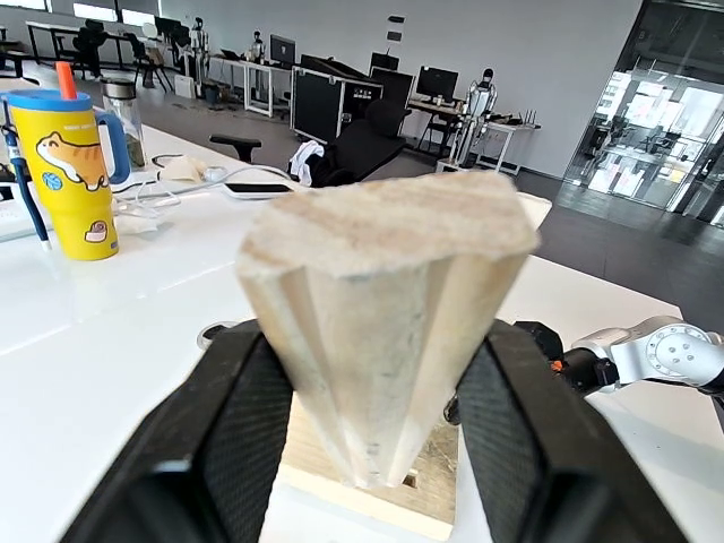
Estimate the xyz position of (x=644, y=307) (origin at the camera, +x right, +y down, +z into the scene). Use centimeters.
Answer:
(53.5, 2.0, 66.9)

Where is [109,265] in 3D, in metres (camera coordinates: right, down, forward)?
(-0.372, -0.045, 0.491)

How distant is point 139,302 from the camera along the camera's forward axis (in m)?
0.43

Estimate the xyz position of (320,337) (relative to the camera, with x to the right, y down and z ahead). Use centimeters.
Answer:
(-0.9, 0.8, 6.4)

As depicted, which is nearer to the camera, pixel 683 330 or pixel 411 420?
pixel 411 420

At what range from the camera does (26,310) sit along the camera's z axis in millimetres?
394

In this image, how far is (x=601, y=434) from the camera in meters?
0.05

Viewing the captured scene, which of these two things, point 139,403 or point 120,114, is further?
point 120,114

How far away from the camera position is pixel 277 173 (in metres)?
0.94

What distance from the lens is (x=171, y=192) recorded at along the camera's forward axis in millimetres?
732

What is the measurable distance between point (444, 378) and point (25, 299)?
543 mm

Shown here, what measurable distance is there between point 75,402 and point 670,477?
0.58m

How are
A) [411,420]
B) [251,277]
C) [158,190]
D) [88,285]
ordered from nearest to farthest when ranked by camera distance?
1. [251,277]
2. [411,420]
3. [88,285]
4. [158,190]

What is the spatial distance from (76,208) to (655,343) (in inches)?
27.28

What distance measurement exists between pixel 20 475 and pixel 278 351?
0.33m

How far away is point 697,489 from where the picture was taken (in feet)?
1.12

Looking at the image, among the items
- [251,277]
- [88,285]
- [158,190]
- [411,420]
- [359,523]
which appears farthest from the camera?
[158,190]

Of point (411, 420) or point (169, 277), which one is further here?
point (169, 277)

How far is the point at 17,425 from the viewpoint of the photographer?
0.929 feet

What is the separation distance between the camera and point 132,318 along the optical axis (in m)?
0.41

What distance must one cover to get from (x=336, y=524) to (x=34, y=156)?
52.7 cm

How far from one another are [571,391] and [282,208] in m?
0.06

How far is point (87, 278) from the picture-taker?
45.8 centimetres
